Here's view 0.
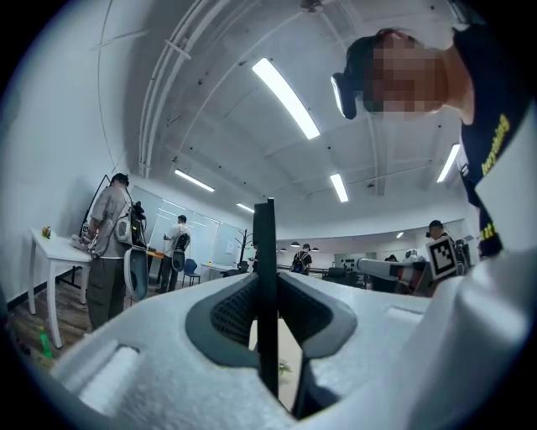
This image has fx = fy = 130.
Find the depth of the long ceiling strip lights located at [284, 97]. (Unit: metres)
1.1 m
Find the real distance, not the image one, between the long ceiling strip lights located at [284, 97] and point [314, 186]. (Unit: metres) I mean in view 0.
3.4 m
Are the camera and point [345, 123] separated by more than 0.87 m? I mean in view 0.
yes
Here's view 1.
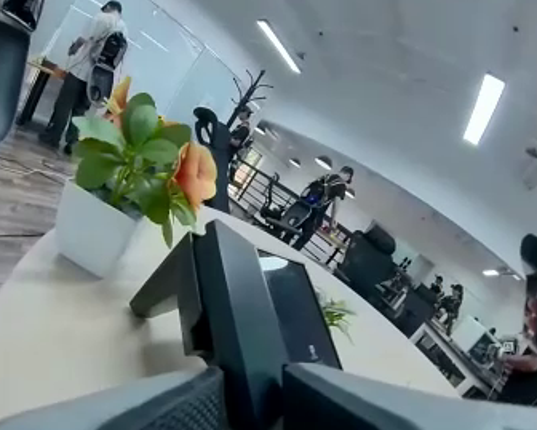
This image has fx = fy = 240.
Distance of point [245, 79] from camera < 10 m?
yes
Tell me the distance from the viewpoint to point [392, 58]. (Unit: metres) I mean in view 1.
3.5 m
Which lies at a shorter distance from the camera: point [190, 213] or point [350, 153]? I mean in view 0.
point [350, 153]
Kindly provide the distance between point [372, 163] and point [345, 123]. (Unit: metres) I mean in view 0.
1.5 m
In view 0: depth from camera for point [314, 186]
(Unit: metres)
4.2 m
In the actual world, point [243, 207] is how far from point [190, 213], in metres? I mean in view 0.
1.9 m
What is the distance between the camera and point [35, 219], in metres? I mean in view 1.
1.1 m
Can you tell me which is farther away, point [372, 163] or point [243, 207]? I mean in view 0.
point [243, 207]
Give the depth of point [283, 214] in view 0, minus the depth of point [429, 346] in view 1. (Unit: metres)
3.7 m
